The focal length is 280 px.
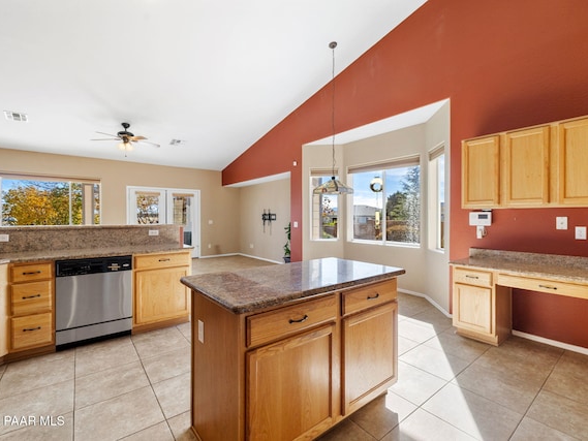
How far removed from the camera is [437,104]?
3.67 metres

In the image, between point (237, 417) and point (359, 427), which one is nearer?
point (237, 417)

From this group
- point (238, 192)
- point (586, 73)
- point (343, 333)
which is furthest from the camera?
point (238, 192)

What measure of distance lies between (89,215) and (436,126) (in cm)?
770

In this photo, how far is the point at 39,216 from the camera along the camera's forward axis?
20.7ft

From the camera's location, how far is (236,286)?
158 cm

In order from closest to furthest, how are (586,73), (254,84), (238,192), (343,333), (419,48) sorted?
(343,333)
(586,73)
(419,48)
(254,84)
(238,192)

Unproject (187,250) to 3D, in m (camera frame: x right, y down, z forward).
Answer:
(-1.28, 0.36, 3.36)

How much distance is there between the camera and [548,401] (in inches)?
77.7

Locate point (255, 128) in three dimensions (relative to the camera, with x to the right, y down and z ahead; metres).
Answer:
(-0.88, -2.10, 6.40)

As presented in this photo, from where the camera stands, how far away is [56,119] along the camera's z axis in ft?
16.0

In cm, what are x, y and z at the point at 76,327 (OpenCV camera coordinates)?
(-217, 107, 278)

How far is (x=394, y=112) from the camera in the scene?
406cm

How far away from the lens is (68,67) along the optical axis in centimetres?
368

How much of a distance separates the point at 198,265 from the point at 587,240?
6.95 meters

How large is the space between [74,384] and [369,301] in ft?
7.73

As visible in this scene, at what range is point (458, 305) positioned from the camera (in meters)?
3.00

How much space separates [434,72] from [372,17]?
113 centimetres

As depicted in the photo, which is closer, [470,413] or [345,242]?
[470,413]

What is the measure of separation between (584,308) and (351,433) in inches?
102

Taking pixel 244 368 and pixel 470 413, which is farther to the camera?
pixel 470 413

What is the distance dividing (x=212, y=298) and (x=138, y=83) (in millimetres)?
4183

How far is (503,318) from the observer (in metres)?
2.91
